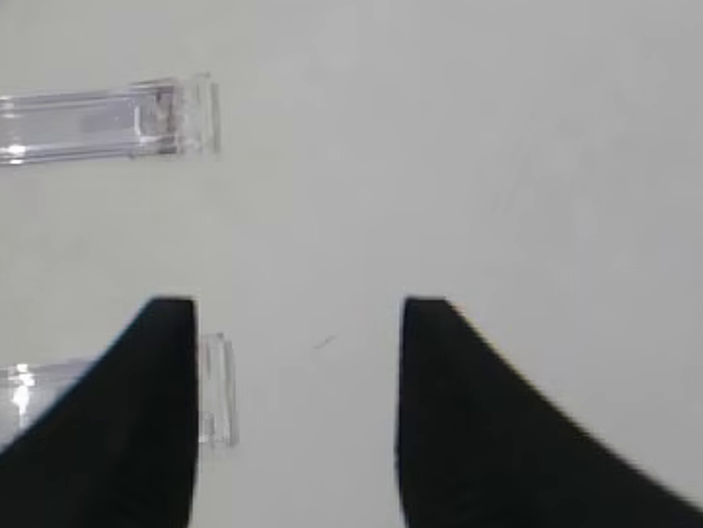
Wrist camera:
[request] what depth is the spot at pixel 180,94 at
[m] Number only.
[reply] 0.407
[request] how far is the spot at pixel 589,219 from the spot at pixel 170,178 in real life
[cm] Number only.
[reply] 16.9
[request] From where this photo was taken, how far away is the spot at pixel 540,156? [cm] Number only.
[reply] 39.8
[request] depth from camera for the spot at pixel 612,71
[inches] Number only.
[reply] 16.7
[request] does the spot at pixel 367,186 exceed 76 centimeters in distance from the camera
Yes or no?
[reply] No.
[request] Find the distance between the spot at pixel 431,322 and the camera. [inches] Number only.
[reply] 4.4
